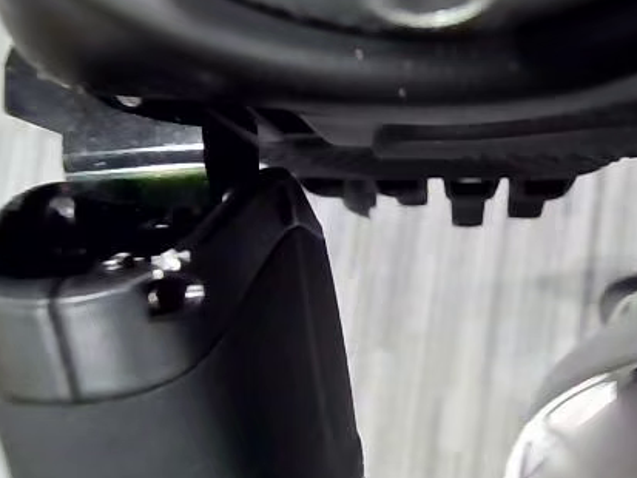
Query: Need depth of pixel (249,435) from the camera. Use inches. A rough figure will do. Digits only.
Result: 2
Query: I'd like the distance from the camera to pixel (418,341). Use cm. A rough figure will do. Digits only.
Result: 63
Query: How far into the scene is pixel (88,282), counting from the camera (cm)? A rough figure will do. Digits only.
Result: 5
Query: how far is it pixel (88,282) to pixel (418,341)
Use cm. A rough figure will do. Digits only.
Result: 62
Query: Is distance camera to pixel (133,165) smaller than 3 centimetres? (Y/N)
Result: N
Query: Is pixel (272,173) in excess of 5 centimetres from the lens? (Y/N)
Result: Y
